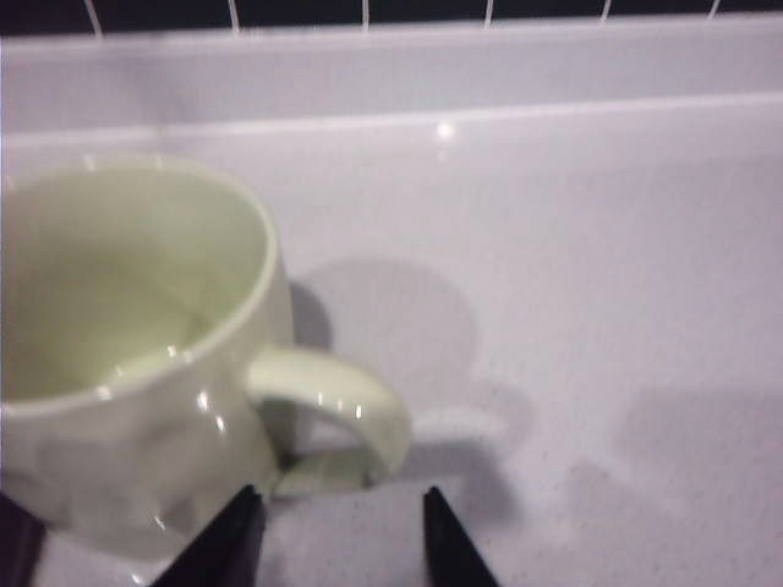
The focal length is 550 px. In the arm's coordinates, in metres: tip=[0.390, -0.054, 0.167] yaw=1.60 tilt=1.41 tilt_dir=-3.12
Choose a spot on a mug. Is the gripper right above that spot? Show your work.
Mug: pixel (136, 355)
Spot straight below the gripper: below the image
Offset right in the image: about -0.089 m
Offset up in the image: about 0.092 m
Image right, in the arm's axes = (cos(yaw), sin(yaw)) = (cos(1.60), sin(1.60)) = (-0.029, 1.000)
Image up, in the arm's axes = (-sin(yaw), cos(yaw)) = (-1.000, -0.029)
Move = offset right * image right + offset up * image up = -0.089 * (-0.029, 1.000) + 0.092 * (-1.000, -0.029) = (-0.089, -0.092) m
Target = tip + move = (0.390, -0.054) + (-0.089, -0.092) = (0.301, -0.146) m
Distance to move = sqrt((-0.089)^2 + (-0.092)^2) = 0.128 m
Lined up (within 0.02 m)? 0.128 >= 0.02, so no
